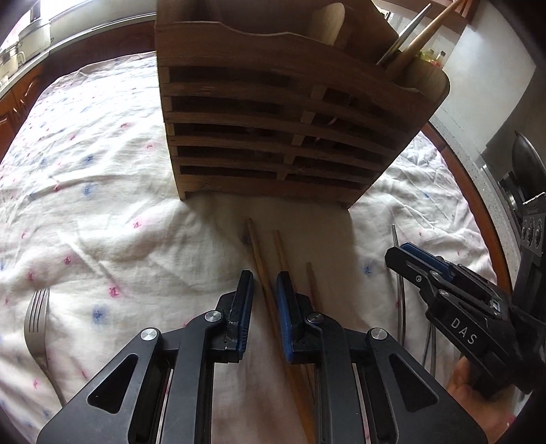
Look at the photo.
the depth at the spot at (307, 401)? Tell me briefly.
Close to 9.3 cm.
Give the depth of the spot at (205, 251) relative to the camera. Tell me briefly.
12.5 cm.
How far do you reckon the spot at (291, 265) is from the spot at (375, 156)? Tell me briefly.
Roughly 9.2 cm.
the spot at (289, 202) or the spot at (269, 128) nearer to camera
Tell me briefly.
Looks like the spot at (269, 128).
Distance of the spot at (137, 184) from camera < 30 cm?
yes
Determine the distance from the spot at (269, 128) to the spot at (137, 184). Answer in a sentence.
The distance is about 10.7 cm.
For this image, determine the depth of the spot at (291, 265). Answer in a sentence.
The camera is 13.7 cm from the spot at (291, 265).
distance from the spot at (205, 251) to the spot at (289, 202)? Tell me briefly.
About 7.2 cm.
